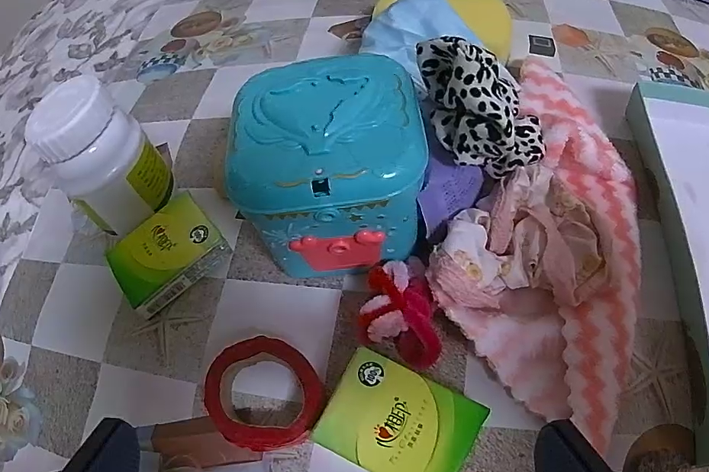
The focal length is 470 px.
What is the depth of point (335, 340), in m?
0.231
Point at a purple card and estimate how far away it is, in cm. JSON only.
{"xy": [452, 187], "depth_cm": 20.2}
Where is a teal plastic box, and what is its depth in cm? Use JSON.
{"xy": [325, 153], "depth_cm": 17.1}
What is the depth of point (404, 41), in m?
0.254
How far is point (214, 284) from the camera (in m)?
0.257
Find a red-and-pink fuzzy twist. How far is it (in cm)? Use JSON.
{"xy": [401, 310], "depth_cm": 20.6}
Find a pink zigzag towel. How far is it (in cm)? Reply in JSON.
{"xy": [588, 314], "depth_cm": 19.6}
